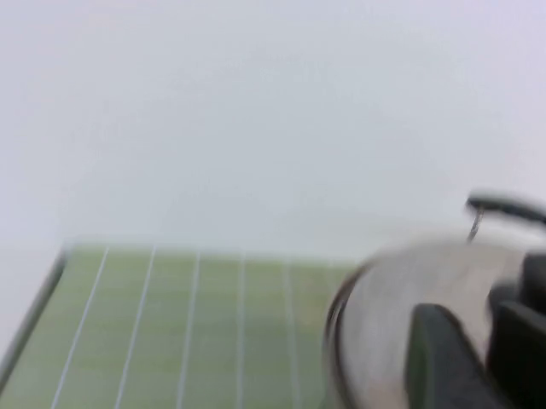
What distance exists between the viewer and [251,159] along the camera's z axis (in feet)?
1.752

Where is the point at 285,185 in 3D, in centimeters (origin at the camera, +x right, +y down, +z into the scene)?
(1.2, -2.3, 55.2)

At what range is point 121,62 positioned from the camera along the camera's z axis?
18.75 inches

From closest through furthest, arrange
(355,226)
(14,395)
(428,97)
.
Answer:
(14,395), (428,97), (355,226)

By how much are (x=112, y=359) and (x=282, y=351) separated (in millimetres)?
154

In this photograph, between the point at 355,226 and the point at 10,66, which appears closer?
the point at 10,66

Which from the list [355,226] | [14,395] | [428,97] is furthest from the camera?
[355,226]

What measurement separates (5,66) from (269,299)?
340 mm

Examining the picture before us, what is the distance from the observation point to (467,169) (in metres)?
0.538

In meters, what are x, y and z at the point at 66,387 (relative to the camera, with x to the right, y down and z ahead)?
(-0.174, 0.152, 0.432)

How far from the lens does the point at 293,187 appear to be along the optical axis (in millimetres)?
553

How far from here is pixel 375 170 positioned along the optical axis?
54.0 centimetres

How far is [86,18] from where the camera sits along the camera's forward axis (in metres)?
0.453

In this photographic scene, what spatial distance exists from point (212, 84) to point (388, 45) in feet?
0.543

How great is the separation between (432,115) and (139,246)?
0.352m

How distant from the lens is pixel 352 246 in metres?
0.600

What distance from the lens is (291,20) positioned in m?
0.452

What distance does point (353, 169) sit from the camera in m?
0.539

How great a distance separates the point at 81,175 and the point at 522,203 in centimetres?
47.7

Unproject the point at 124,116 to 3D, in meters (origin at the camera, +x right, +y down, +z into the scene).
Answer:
(-0.147, -0.089, 0.507)

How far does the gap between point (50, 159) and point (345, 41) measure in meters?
0.322

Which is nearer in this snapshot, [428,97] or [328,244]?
[428,97]

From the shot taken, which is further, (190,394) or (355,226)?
(355,226)
